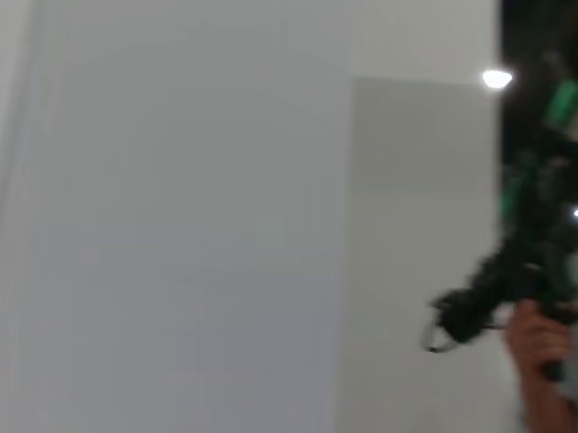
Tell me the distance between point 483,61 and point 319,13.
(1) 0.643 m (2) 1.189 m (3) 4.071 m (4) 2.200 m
(2) 1.189 m
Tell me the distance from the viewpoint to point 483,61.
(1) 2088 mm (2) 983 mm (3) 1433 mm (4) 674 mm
(1) 2088 mm
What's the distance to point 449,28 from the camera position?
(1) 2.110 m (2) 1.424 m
(1) 2.110 m
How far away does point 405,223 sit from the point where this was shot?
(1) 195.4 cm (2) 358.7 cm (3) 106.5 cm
(1) 195.4 cm
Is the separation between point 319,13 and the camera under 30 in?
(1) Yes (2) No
(2) No
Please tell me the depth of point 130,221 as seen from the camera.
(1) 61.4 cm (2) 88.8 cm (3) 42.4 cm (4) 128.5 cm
(2) 88.8 cm
